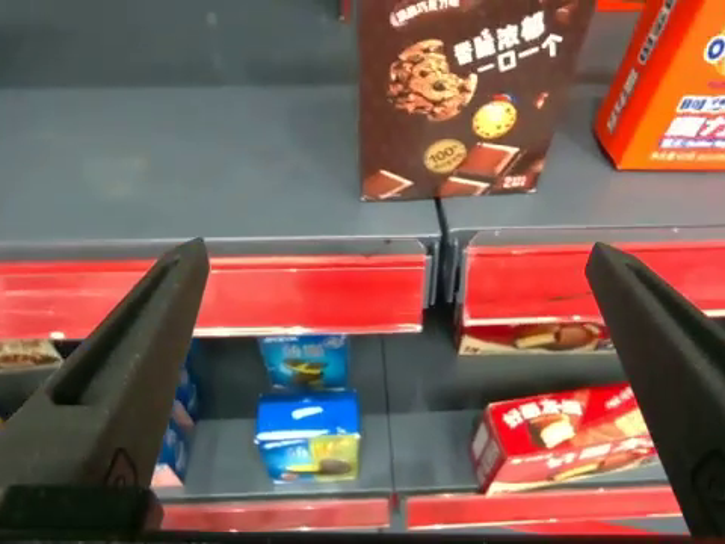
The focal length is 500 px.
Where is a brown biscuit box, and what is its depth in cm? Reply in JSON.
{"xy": [467, 61], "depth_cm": 19.7}
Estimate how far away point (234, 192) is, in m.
0.251
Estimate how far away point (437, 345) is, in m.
0.638
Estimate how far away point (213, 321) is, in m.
0.242
